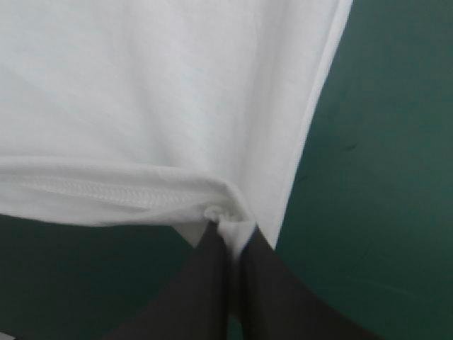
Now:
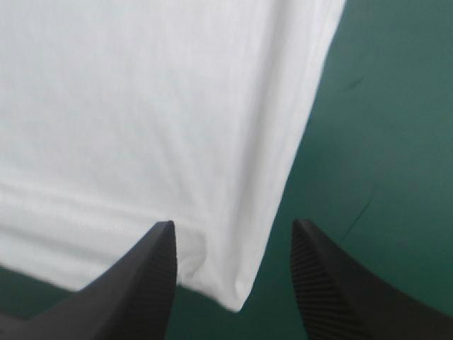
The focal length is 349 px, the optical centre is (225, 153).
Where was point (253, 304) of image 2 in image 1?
out of view
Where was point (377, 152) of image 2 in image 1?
[363, 221]
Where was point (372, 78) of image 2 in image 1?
[363, 152]
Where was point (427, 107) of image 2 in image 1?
[413, 183]
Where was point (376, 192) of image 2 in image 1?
[360, 257]
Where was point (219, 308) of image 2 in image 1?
out of view
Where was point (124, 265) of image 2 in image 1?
on the gripper
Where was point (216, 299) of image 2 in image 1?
out of view
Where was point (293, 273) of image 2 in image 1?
on the gripper
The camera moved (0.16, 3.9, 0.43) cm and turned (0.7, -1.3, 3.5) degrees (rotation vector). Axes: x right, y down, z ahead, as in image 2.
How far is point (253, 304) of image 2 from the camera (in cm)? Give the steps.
Same point in image 1: out of view, so can't triangulate
Depth by eye ≈ 23.8 cm
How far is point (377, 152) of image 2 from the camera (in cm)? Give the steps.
Same point in image 1: (363, 221)
Lens distortion: small
With the camera's turn undone = (363, 221) rotated by (-0.7, 1.3, -3.5) degrees = (377, 217)
Disparity in y = 217 − 152 = 65 px
Pixels from centre = 217 − 153 = 64 px
Depth = (focal length × move down − pixels from centre × move ahead) ÷ disparity = (349 × 3.9 − 64 × 0.43) ÷ 65 = (1361.1 − 27.52) ÷ 65 = 1333.58 ÷ 65 = 20.5 cm
